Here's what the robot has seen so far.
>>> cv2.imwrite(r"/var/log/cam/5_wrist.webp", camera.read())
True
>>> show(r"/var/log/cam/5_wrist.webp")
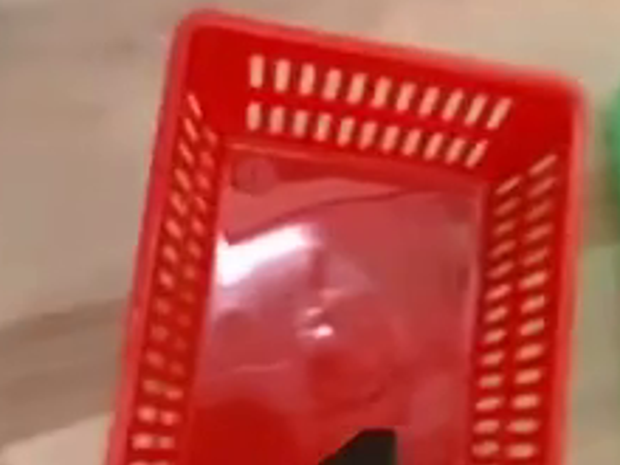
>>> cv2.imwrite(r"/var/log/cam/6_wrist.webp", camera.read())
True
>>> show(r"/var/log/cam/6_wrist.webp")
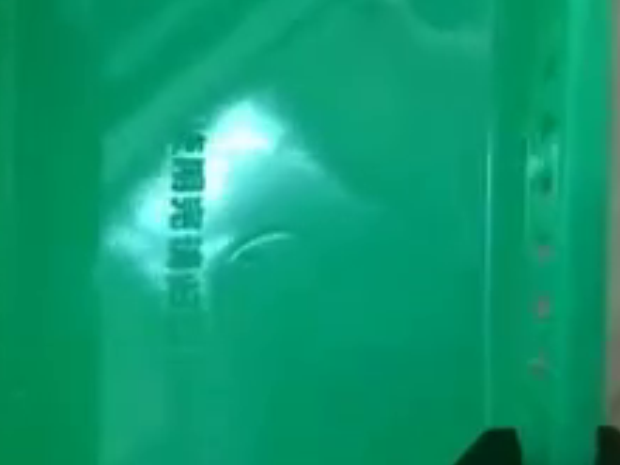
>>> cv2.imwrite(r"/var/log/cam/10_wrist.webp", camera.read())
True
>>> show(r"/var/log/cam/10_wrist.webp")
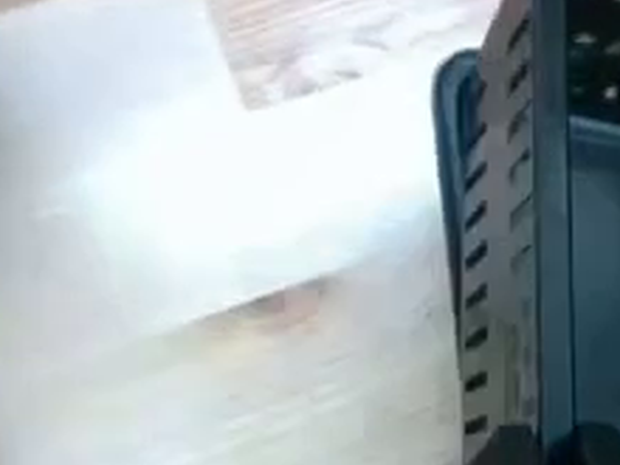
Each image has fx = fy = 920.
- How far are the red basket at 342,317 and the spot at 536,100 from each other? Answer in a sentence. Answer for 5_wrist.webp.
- The straight-line distance between the red basket at 342,317 and the spot at 536,100 is 92mm.
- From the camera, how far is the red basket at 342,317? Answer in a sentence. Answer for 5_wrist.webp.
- The red basket at 342,317 lies at roughly 295mm from the camera.
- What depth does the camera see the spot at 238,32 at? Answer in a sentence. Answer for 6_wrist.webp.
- The distance between the lens and the spot at 238,32 is 176mm.
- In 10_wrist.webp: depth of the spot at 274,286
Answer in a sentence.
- From where the picture was taken, the spot at 274,286 is about 231mm away.
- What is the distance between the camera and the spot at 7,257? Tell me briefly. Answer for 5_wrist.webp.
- Measured from the camera, the spot at 7,257 is 303mm away.
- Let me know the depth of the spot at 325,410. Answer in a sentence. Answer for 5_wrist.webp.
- The camera sees the spot at 325,410 at a depth of 289mm.
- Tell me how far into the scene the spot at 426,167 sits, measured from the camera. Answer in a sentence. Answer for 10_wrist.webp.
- The distance from the camera to the spot at 426,167 comes out to 230mm.
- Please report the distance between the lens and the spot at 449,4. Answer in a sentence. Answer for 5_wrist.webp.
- Relative to the camera, the spot at 449,4 sits at a depth of 328mm.
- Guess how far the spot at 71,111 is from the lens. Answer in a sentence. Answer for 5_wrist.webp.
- Looking through the camera, the spot at 71,111 is about 315mm away.
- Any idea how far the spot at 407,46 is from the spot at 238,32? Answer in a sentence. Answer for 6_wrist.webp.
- In the real scene, the spot at 407,46 and the spot at 238,32 are separated by 32mm, point to point.
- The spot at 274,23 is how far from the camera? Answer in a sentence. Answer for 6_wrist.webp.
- The spot at 274,23 has a depth from the camera of 174mm.
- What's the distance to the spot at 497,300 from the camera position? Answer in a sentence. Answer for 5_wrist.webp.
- By my estimate, the spot at 497,300 is 290mm from the camera.
